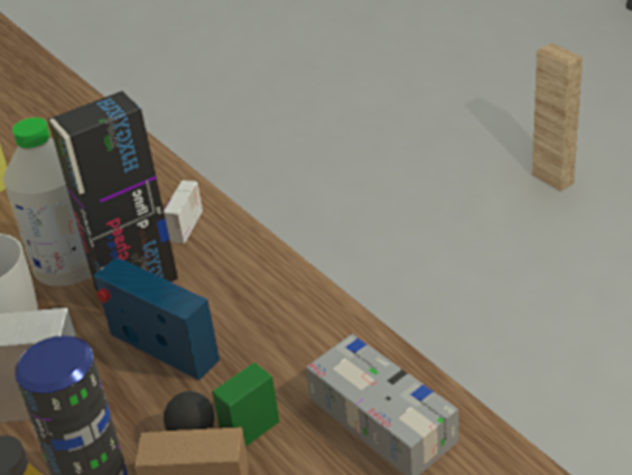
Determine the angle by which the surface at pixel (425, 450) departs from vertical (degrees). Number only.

0

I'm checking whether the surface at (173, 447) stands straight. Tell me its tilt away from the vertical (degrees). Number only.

90

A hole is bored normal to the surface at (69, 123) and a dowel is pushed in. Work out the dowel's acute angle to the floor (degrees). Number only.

90

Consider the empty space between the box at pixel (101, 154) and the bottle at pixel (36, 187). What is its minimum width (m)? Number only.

0.019

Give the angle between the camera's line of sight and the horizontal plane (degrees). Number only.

39

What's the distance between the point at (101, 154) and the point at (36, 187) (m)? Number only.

0.092

